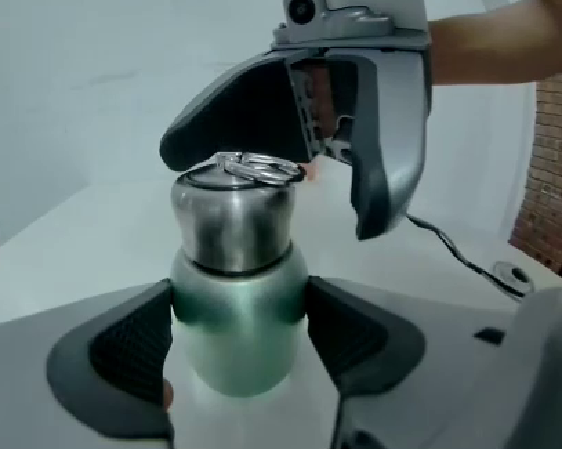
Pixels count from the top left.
The estimated depth of point (53, 180) from the camera is 38.3 cm.
The estimated distance from the steel lid at (234, 212) to the pale green bottle at (238, 317) is 5.1 cm.
Relative to the camera, the steel lid at (234, 212) sits at a depth of 7.7 cm.
In camera coordinates, the pale green bottle at (238, 317) has a depth of 9.5 cm.
